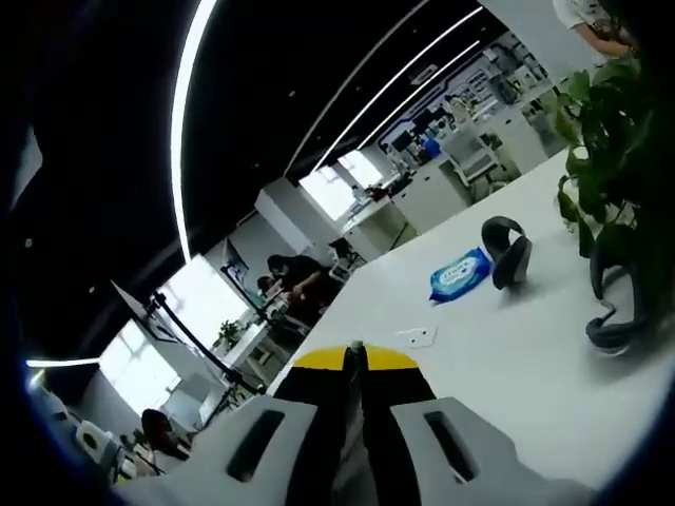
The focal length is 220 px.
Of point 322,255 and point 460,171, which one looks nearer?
point 460,171

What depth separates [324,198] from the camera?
5.277 metres

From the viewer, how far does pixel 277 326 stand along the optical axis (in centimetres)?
222.1

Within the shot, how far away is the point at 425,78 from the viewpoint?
173.24 inches

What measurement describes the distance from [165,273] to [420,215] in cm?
469.4

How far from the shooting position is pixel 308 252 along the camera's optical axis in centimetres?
440.0

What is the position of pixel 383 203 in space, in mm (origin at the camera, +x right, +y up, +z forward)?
(485, 593, 3127)

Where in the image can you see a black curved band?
(509, 251)

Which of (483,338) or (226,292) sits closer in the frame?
(483,338)

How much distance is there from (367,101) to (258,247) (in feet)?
13.528

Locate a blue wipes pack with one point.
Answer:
[461, 274]

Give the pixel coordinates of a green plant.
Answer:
(617,127)

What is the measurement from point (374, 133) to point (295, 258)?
4682mm

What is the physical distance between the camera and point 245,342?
214.2cm

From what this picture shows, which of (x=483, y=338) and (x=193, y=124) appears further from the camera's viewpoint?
(x=193, y=124)

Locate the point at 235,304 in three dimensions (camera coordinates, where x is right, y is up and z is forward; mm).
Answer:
(-2310, -1196, 3978)

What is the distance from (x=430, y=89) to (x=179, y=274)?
7.468 m

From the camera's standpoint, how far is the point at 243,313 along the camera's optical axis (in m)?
3.975

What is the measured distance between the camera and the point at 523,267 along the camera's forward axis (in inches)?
12.08

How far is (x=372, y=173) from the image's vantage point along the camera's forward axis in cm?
556.9
